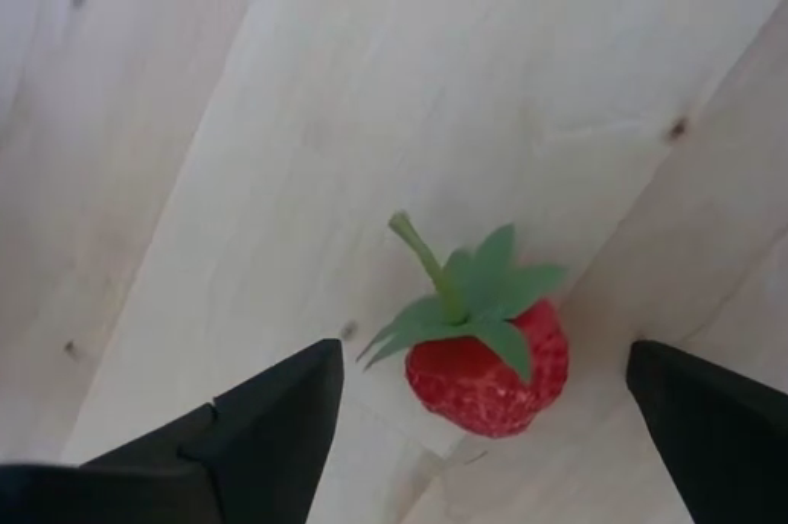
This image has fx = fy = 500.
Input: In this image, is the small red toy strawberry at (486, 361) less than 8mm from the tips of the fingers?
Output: nope
